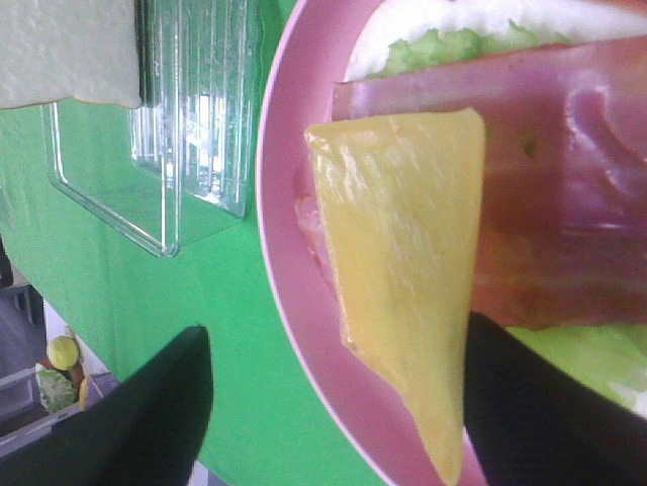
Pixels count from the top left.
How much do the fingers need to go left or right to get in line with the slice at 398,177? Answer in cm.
Right 1.7 centimeters.
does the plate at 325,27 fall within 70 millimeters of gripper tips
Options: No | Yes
No
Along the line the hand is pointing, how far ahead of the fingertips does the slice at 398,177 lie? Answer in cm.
0.7 centimeters.
